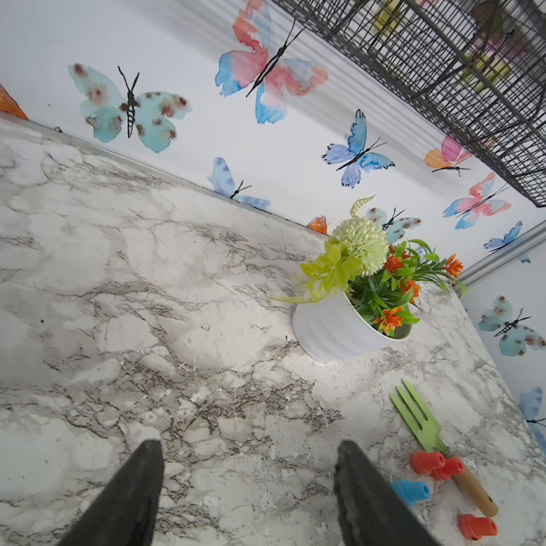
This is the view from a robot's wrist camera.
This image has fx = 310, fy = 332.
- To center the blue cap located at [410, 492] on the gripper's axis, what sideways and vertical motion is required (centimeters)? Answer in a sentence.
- The in-plane displacement from the gripper axis to the blue cap located at [410, 492] amounts to 19.7 cm to the right and 29.0 cm down.
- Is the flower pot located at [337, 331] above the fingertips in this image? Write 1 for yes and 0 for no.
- 1.
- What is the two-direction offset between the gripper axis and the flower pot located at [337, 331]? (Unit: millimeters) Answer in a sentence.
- To center the flower pot located at [337, 331] on the tool axis, the gripper moves 111 mm to the right and 130 mm down.
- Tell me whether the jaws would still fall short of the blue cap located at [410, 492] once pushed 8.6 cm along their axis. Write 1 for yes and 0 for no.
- 1
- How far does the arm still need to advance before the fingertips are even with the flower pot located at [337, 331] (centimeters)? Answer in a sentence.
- The forward offset of the flower pot located at [337, 331] from the gripper's fingertips along the approach axis is 23.7 cm.
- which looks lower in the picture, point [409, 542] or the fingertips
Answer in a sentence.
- Point [409, 542] is lower in the picture.
